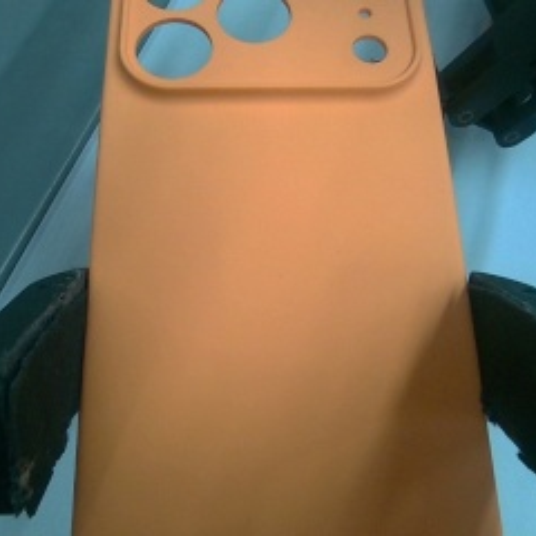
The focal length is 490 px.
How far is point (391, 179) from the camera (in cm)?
9.0
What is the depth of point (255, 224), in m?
0.088
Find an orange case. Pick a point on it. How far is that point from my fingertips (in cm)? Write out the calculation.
Where the fingertips would meet: pixel (276, 300), depth ≈ 11.4 cm
Orange case: pixel (282, 418), depth ≈ 8.0 cm
Forward = object depth - fingertip depth = 8.0 - 11.4 = -3.4 cm
Right of the fingertips ≈ -0.2 cm
Down from the fingertips ≈ 1.7 cm
Straight-line distance = sqrt(forward^2 + right^2 + down^2) = sqrt((-3.4)^2 + (-0.2)^2 + 1.7^2) = 3.8 cm
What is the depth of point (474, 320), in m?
0.085
